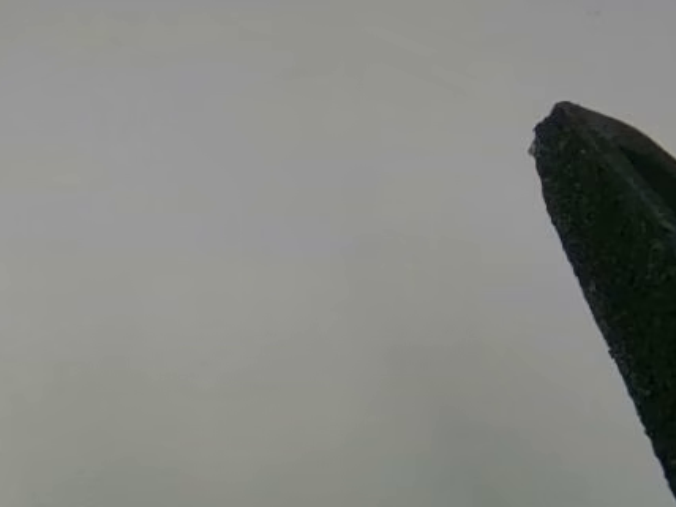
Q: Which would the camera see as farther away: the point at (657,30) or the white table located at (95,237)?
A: point at (657,30)
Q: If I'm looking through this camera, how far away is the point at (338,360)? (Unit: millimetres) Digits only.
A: 263
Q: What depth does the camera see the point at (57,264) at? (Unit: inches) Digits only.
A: 10.6
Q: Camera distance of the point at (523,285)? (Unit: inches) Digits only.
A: 11.4
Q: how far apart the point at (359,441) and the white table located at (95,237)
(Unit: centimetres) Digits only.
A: 9.0
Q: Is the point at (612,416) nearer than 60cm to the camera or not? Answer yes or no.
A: yes
